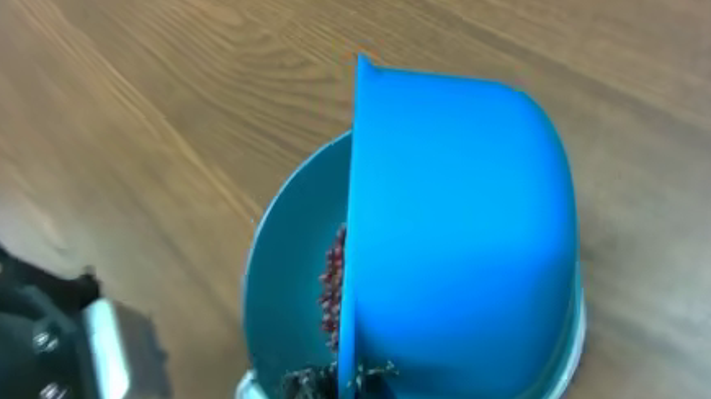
Comparing the spot at (213, 326) and the spot at (162, 62), the smaller distance from the camera belongs to the spot at (213, 326).
The image puts the scoop at (456, 219) at a depth of 9.9 centimetres.
From where the picture was taken, the spot at (329, 288) is about 32.0 centimetres away.
The spot at (82, 288) lies at roughly 18.8 centimetres from the camera.
